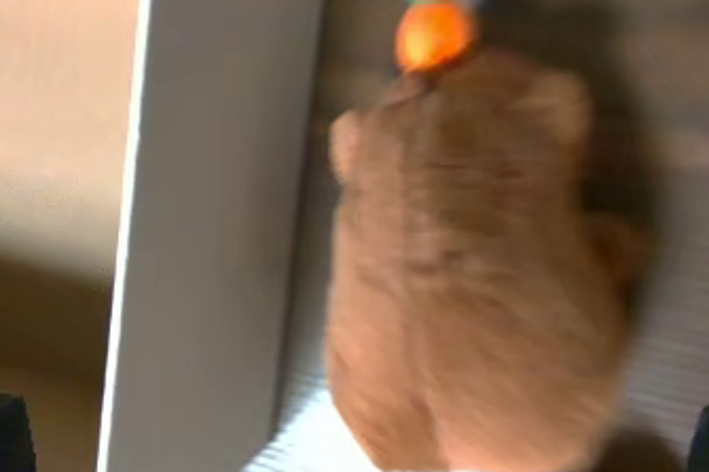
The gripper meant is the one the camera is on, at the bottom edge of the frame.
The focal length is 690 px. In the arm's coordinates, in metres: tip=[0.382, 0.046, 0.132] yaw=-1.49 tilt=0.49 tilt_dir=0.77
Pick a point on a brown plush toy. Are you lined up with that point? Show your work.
Brown plush toy: pixel (479, 271)
Where the gripper would land: (439, 345)
Error right in the picture ≈ 0.007 m
Error up in the picture ≈ 0.016 m
Picture right, in the arm's axes = (cos(yaw), sin(yaw)) = (cos(-1.49), sin(-1.49)) = (0.081, -0.997)
Picture up, in the arm's axes = (-sin(yaw), cos(yaw)) = (0.997, 0.081)
Move = error right × picture right + error up × picture up = 0.007 × (0.081, -0.997) + 0.016 × (0.997, 0.081) = (0.017, -0.006) m
New position = tip + move = (0.382, 0.046) + (0.017, -0.006) = (0.399, 0.040) m
Length of the move = √(0.017² + (-0.006)²) = 0.018 m
Lined up (within 0.02 m)? 0.018 < 0.02, so yes
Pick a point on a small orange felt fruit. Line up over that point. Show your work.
Small orange felt fruit: pixel (437, 30)
Where the gripper would land: (439, 345)
Error right in the picture ≈ -0.008 m
Error up in the picture ≈ 0.075 m
Picture right, in the arm's axes = (cos(yaw), sin(yaw)) = (cos(-1.49), sin(-1.49)) = (0.081, -0.997)
Picture up, in the arm's axes = (-sin(yaw), cos(yaw)) = (0.997, 0.081)
Move = error right × picture right + error up × picture up = -0.008 × (0.081, -0.997) + 0.075 × (0.997, 0.081) = (0.074, 0.014) m
New position = tip + move = (0.382, 0.046) + (0.074, 0.014) = (0.456, 0.060) m
Length of the move = √(0.074² + 0.014²) = 0.075 m
Lined up before the move (within 0.02 m)? 0.075 ≥ 0.02, so no
